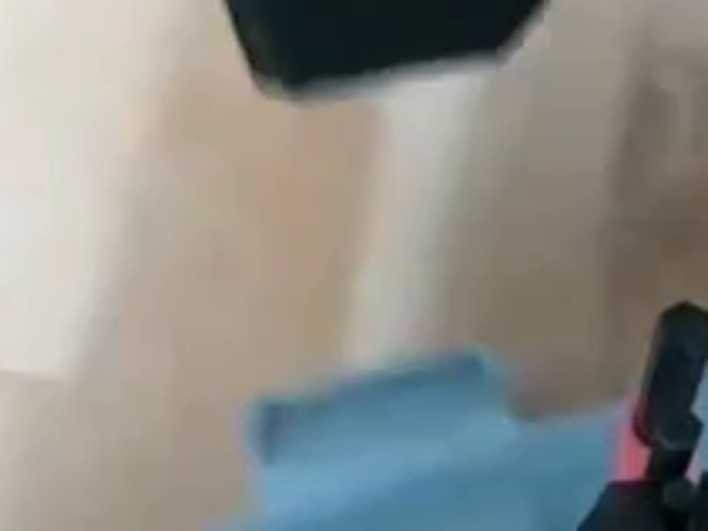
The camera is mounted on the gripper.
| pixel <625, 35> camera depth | 20.4 centimetres. |
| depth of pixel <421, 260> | 19.7 centimetres. |
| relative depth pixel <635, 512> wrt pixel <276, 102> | -12.1 centimetres. |
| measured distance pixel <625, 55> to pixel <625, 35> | 0.4 centimetres. |
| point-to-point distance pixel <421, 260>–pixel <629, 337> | 4.0 centimetres. |
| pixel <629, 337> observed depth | 18.5 centimetres. |
